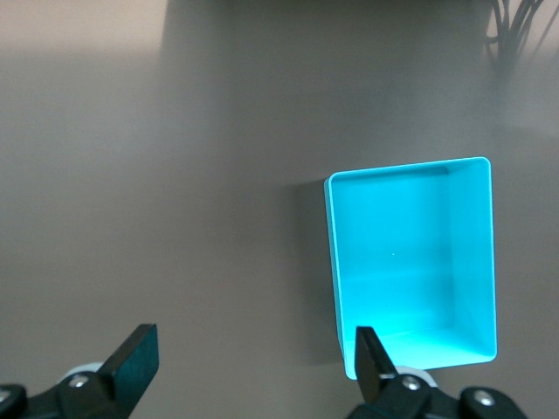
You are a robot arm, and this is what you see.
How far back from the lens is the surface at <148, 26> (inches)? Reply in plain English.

The surface at <148, 26> appears at a camera distance of 21.3 inches.

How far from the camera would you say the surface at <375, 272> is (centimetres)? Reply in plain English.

The z-distance from the camera to the surface at <375, 272> is 59.6 centimetres.

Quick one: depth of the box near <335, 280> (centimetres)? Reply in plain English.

The camera is separated from the box near <335, 280> by 54.0 centimetres.

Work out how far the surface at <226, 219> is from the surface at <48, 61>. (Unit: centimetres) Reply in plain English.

The surface at <48, 61> lies at a distance from the surface at <226, 219> of about 38.4 centimetres.

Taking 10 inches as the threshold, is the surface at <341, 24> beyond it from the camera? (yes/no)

Yes.

